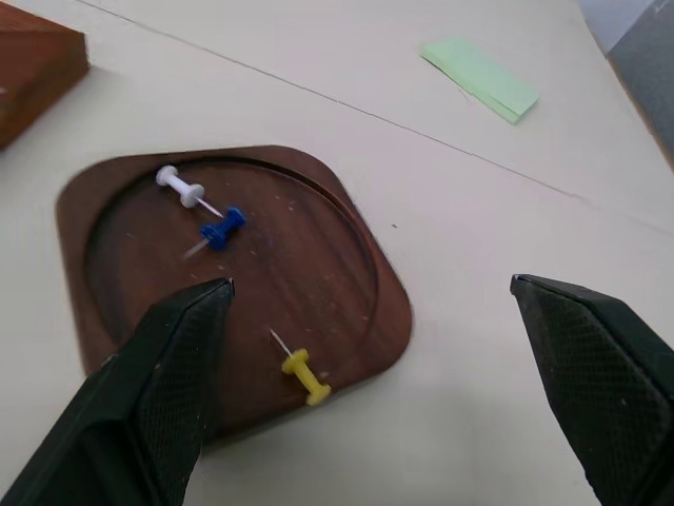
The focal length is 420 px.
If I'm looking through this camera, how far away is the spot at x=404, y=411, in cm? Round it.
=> That's 13 cm.
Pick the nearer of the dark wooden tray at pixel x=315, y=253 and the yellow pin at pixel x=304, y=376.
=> The yellow pin sits closer.
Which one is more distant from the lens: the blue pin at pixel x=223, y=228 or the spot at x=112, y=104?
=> The spot at x=112, y=104, I'd say.
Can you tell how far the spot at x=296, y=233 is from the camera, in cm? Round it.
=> Its depth is about 15 cm.
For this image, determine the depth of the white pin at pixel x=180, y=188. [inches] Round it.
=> Around 5 in.
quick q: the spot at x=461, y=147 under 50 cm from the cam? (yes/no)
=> Yes
